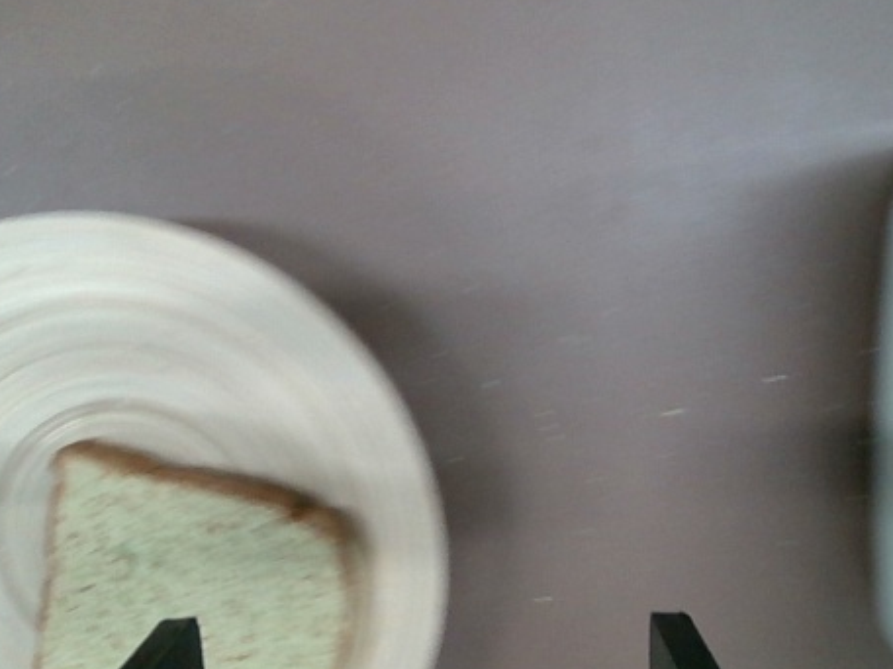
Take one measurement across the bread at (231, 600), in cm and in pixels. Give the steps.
Physical span: about 14.1 cm
Edges: (47, 561), (350, 625)
Span in pixels = sqrt((350 - 47)^2 + (625 - 561)^2) = 310 px
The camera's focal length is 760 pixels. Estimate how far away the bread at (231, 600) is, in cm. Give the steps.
Depth = focal length * physical span / span in pixels = 760 * 14.1 / 310 = 34.6 cm
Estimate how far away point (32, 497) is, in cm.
34.3
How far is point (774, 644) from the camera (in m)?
0.36
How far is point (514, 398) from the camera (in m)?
0.34
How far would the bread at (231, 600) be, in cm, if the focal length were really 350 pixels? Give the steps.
Depth = focal length * physical span / span in pixels = 350 * 14.1 / 310 = 15.9 cm
